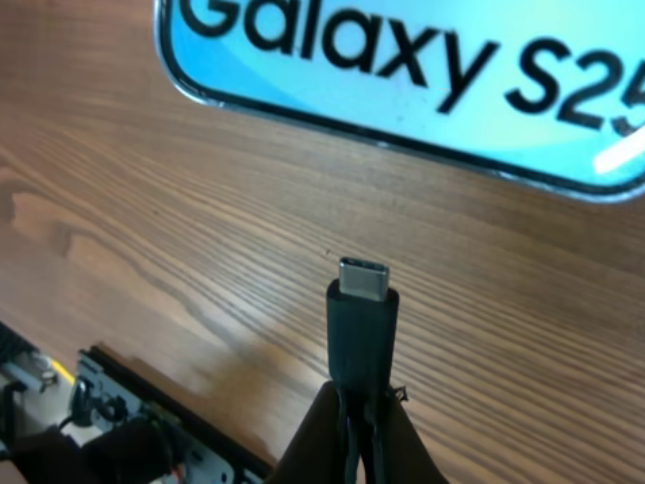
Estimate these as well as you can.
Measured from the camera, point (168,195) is 44 cm away.
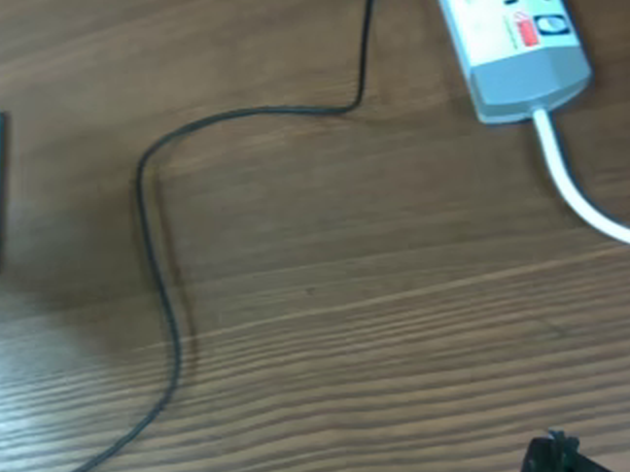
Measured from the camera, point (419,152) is 42 cm away.
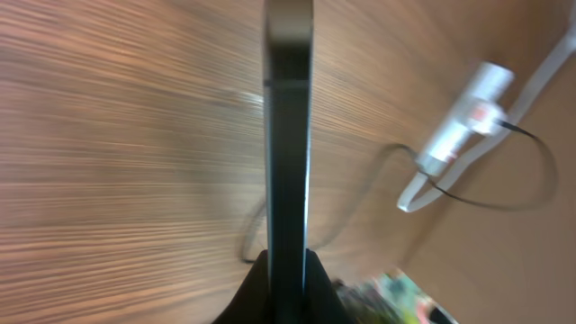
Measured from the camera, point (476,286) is 80 cm away.
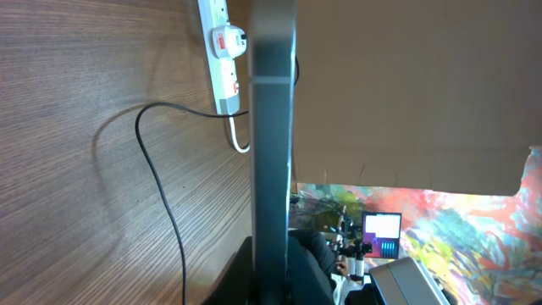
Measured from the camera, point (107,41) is 30 cm away.
